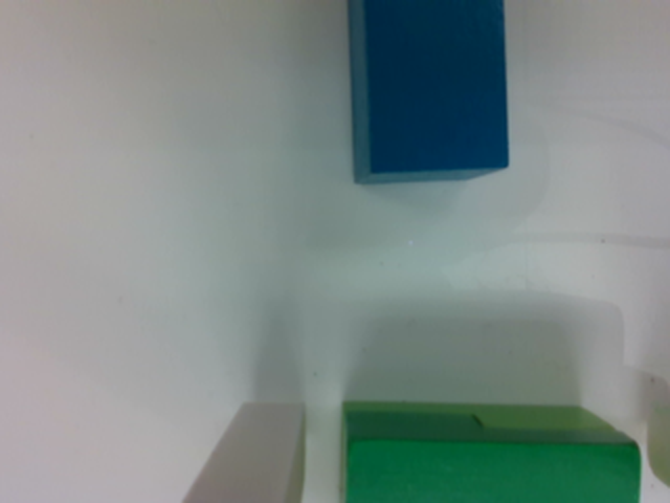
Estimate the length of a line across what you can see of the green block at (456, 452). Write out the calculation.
Real size ≈ 5.8 cm
Opposite edges: (344, 452), (637, 452)
Size in the image = 637 − 344 = 293 px
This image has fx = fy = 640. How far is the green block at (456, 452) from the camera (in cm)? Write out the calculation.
Distance = focal length × real size ÷ size in the image = 640 × 5.8 ÷ 293 = 12.7 cm
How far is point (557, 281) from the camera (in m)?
0.158
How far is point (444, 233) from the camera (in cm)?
15.8
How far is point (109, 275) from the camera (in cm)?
15.6
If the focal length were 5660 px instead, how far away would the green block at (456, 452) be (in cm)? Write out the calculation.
Distance = focal length × real size ÷ size in the image = 5660 × 5.8 ÷ 293 = 112.0 cm
